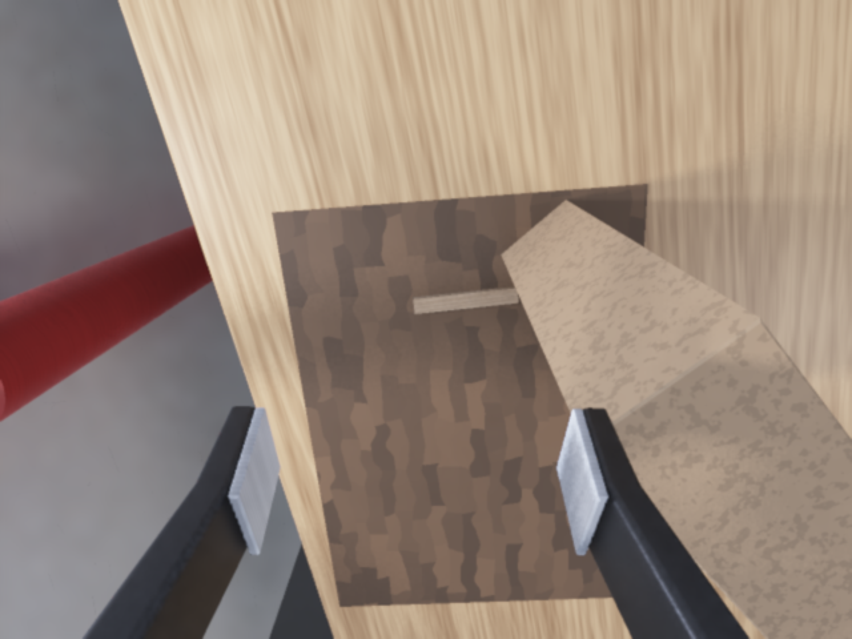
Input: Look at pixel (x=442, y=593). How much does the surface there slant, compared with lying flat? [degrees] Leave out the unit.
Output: 0
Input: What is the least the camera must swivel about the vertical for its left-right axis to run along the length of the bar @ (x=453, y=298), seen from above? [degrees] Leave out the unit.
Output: 7
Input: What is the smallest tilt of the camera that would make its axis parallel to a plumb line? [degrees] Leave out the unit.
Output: 20
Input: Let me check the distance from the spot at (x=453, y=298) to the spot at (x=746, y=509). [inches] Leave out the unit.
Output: 10
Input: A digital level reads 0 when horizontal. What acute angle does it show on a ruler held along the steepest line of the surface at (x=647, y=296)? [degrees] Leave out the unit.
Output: 90
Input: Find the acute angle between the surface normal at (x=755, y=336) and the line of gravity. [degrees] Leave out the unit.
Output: 1
